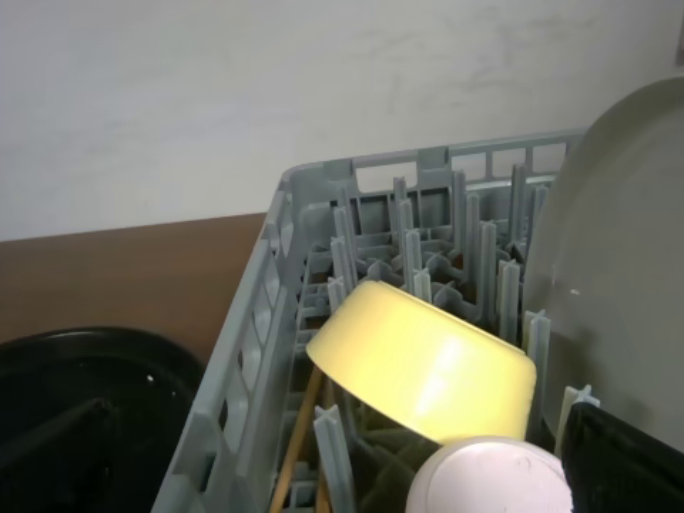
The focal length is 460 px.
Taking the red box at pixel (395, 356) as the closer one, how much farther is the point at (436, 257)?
I can't find the red box in this picture.

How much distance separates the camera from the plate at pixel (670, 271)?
Roughly 0.222 meters from the viewpoint.

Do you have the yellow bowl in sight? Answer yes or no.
yes

